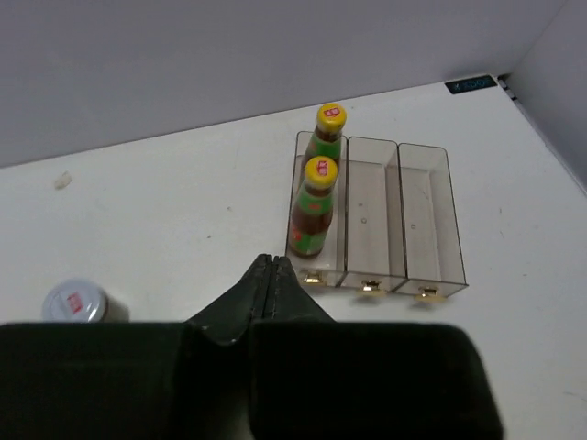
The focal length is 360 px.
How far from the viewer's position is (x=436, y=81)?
70.8cm

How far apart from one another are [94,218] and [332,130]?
1.229 feet

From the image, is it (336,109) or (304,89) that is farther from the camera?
(304,89)

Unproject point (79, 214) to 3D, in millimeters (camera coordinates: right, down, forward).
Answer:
(-310, -14, 534)

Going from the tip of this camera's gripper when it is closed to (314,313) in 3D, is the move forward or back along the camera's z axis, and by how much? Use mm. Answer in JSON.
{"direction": "back", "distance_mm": 62}

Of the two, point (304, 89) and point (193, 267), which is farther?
point (304, 89)

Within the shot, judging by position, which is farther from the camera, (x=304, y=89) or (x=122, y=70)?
(x=304, y=89)

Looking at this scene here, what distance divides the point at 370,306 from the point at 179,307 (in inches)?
10.31

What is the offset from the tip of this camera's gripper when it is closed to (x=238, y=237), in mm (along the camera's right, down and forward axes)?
(-65, 5, 385)

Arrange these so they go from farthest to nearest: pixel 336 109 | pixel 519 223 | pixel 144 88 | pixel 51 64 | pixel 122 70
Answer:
pixel 519 223 → pixel 144 88 → pixel 122 70 → pixel 51 64 → pixel 336 109

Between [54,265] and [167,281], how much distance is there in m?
0.160

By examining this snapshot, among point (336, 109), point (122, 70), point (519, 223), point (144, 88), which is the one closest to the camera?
point (336, 109)

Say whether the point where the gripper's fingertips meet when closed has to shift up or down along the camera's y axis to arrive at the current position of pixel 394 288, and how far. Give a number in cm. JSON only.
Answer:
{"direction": "down", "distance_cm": 7.1}

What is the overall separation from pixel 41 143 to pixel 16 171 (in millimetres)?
66

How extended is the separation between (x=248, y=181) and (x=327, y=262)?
0.183 meters

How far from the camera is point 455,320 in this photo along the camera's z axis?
501 mm

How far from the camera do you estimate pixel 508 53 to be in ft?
2.304

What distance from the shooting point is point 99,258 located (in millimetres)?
506

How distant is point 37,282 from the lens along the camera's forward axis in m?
0.485

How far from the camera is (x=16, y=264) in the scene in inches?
19.46

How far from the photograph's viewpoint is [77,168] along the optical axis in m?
0.568

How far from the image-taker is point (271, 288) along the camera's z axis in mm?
105

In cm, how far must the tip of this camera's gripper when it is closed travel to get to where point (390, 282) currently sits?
35.3

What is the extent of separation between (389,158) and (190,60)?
339 millimetres

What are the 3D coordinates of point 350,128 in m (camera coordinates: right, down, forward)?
(0.114, -0.169, 0.642)

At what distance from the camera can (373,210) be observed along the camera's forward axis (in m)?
0.571

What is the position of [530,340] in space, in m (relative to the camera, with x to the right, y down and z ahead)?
(0.339, 0.163, 0.495)
